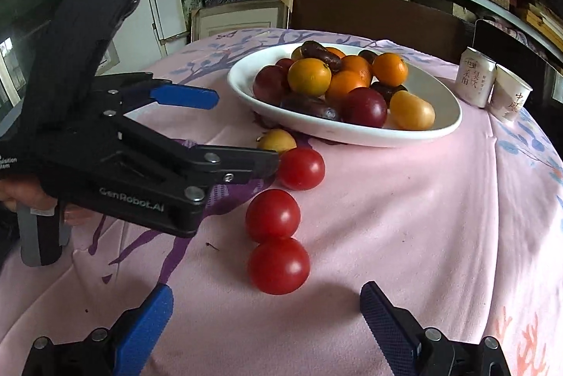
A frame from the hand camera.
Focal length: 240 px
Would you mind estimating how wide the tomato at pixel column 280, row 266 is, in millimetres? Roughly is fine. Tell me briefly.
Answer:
Something like 30 mm.
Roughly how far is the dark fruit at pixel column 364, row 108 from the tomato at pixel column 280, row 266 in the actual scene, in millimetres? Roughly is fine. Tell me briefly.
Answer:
Close to 131 mm.
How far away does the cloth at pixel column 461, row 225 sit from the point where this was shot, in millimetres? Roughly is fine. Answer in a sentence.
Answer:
The depth is 129 mm.
